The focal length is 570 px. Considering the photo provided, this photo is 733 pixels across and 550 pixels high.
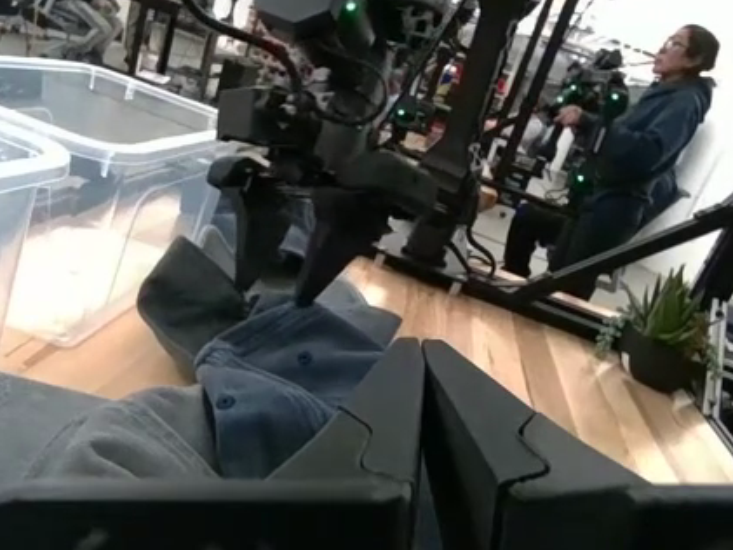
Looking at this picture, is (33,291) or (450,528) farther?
(33,291)

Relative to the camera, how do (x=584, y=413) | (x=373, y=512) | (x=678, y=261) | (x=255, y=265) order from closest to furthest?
(x=373, y=512) < (x=255, y=265) < (x=584, y=413) < (x=678, y=261)

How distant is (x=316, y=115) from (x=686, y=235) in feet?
2.000

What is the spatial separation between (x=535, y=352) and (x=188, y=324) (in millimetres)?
475

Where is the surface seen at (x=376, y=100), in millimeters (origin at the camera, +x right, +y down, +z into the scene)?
(7, -116, 374)

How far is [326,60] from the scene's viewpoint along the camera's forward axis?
368 millimetres

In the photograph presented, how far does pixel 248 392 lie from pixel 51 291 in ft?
0.659

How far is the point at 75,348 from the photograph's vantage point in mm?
371

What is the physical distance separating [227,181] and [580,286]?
0.645m

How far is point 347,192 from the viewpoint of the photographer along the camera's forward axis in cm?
36.7

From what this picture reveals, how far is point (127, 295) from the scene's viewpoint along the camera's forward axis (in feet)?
1.468

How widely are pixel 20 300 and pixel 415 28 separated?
32.4 centimetres

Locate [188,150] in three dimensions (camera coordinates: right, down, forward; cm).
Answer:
(-13.4, -9.4, 42.7)

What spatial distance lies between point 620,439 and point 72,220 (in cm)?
54.7

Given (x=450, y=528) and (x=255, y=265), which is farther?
(x=255, y=265)

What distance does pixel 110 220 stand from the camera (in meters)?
0.377

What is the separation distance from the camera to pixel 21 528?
3.5cm

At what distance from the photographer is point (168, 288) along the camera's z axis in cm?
41.5

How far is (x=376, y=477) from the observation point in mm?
58

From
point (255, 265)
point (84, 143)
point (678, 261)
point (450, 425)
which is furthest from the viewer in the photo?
point (678, 261)

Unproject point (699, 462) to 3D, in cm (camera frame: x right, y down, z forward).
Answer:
(35.6, 20.0, 59.3)

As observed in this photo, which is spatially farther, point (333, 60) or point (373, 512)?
point (333, 60)

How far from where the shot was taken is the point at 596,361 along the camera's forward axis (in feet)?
2.537
